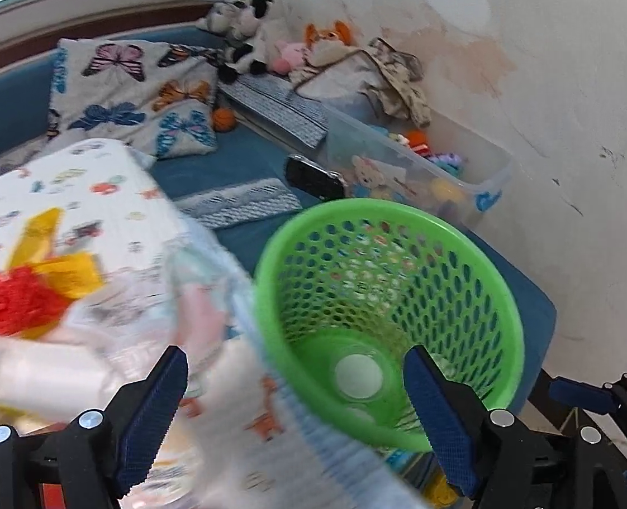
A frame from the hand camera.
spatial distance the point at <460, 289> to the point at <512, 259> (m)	0.602
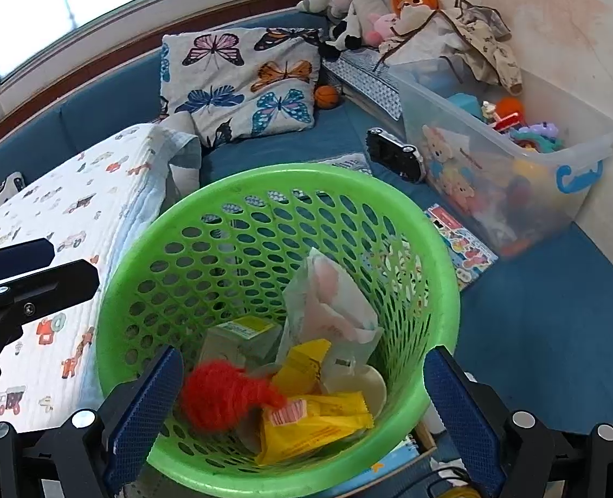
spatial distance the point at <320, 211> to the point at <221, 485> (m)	0.248
